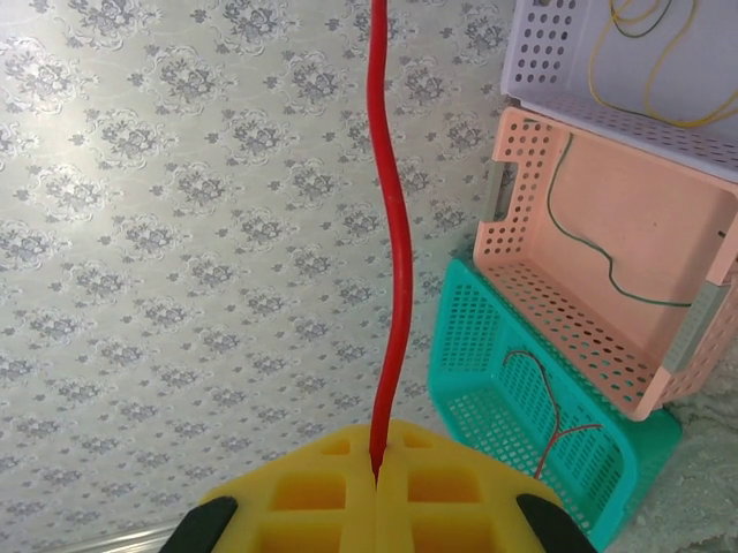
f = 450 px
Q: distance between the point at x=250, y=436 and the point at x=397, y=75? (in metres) 0.611 meters
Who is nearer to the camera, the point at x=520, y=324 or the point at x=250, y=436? the point at x=520, y=324
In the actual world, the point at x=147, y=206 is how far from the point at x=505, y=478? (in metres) 0.529 meters
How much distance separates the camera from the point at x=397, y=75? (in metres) 0.508 meters
